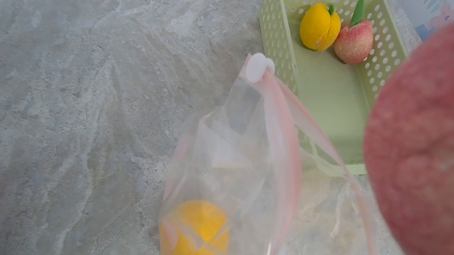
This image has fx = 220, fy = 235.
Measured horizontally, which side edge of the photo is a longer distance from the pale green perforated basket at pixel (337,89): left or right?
left
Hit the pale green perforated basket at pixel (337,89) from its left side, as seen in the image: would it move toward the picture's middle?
no
